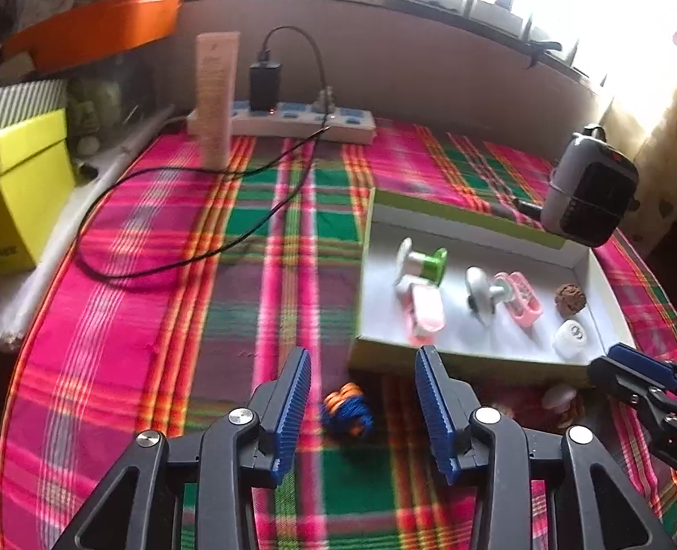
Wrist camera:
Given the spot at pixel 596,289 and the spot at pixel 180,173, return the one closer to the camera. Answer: The spot at pixel 596,289.
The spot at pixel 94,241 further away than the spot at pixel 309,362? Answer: Yes.
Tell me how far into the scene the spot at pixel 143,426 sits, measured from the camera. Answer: About 14.1 cm.
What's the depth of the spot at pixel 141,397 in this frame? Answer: About 15.2 cm.
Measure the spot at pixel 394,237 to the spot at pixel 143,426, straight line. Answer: About 23.7 cm.
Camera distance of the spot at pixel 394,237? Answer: About 27.2 cm.
